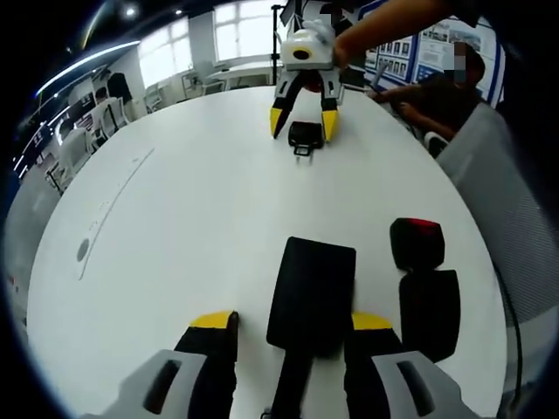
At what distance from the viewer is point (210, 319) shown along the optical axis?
0.089m

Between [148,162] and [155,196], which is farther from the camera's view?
[148,162]

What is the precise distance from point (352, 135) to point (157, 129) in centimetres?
49.2

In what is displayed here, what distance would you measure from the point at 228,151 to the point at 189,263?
177 mm

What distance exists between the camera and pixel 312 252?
11.9cm

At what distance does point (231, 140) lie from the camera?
274 millimetres

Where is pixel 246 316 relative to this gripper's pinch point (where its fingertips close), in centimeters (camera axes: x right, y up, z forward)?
(-3.4, -1.1, 0.7)

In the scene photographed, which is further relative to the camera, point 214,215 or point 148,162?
point 148,162

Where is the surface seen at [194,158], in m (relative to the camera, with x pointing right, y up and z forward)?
(-0.145, 0.100, 0.248)

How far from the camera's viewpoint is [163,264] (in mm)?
146

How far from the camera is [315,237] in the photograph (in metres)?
0.163

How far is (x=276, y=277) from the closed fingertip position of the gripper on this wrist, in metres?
0.033

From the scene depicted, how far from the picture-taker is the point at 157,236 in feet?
0.542

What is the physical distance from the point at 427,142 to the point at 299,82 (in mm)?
679

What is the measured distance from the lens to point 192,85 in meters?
2.808

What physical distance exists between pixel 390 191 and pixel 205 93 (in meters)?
2.341

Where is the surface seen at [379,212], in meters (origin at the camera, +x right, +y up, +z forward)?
(0.097, 0.011, 0.179)

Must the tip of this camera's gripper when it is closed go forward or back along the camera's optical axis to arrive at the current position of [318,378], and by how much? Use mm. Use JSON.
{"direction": "back", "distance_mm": 22}

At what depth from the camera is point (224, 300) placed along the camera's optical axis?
0.130m

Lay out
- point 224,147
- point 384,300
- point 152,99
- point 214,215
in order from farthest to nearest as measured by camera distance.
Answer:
point 152,99 → point 224,147 → point 214,215 → point 384,300

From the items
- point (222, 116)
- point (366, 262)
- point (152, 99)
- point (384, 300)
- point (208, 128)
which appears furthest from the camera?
point (152, 99)

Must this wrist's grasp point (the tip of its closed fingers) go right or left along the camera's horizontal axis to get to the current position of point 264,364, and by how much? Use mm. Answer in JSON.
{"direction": "left", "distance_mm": 20}

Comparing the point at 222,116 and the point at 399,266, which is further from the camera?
the point at 222,116

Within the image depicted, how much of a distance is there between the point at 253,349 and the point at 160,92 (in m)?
4.799

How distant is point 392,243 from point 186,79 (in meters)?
4.628

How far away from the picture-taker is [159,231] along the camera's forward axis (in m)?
0.169

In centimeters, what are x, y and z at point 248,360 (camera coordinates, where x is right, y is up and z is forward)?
(-2.8, -9.8, 10.2)
